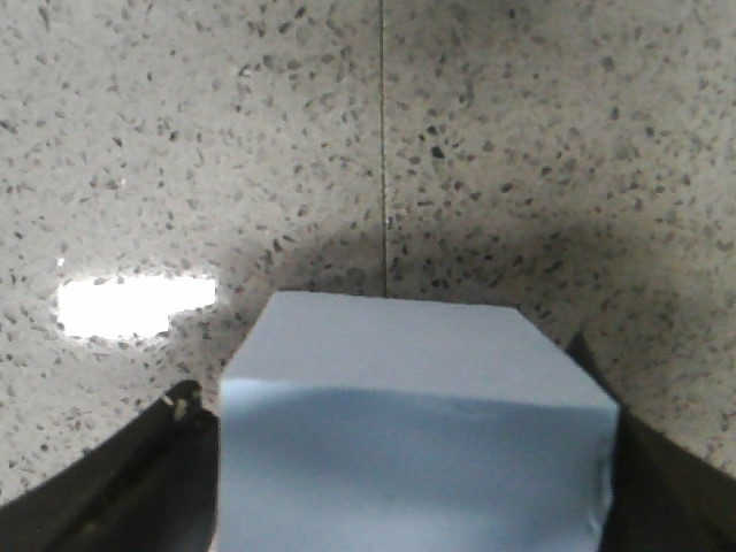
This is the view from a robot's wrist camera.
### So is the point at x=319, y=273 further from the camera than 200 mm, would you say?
No.

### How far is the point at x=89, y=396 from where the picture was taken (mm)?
143 mm.

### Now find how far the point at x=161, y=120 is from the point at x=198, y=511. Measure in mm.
85 mm.

